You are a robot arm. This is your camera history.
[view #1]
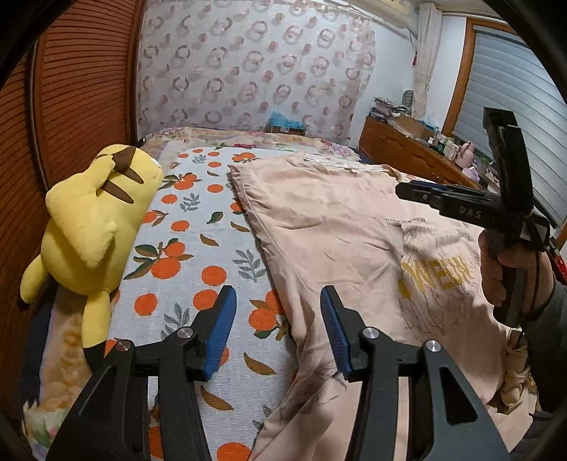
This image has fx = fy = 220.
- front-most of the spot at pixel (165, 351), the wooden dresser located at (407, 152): spot at pixel (165, 351)
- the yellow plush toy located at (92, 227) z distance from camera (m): 0.271
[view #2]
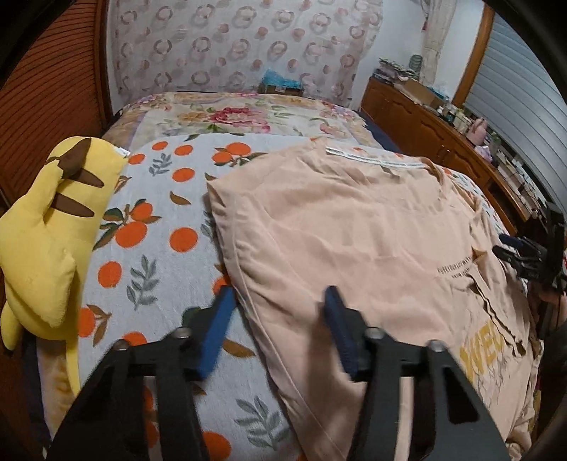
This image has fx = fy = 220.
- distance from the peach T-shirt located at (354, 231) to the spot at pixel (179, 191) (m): 0.149
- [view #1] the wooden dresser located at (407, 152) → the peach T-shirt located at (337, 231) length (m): 1.804
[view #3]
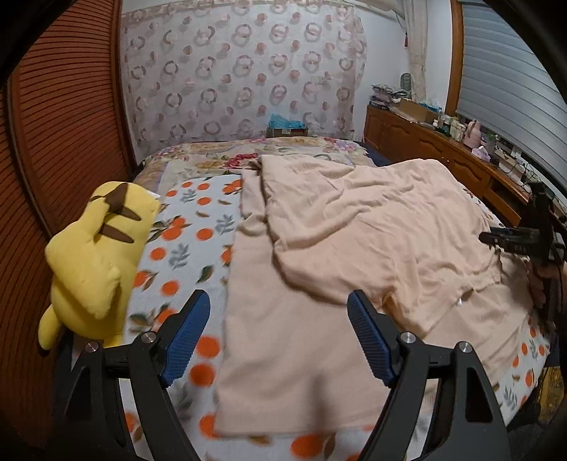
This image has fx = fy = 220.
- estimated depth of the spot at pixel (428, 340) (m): 0.149
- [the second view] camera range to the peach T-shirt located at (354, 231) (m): 0.170
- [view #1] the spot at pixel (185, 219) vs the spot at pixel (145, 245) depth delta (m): 0.036
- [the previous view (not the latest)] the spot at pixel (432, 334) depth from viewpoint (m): 0.118
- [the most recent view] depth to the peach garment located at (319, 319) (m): 0.168
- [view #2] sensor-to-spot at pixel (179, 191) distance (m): 0.169
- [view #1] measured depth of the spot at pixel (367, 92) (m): 1.771
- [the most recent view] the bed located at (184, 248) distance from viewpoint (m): 0.231
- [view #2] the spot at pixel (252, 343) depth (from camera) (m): 0.114
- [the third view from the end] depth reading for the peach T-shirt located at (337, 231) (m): 0.225
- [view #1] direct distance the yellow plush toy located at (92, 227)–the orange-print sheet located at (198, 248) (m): 0.256
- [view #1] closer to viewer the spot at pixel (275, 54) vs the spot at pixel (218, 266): spot at pixel (218, 266)
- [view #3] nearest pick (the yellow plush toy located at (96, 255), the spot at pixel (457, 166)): yellow plush toy located at (96, 255)
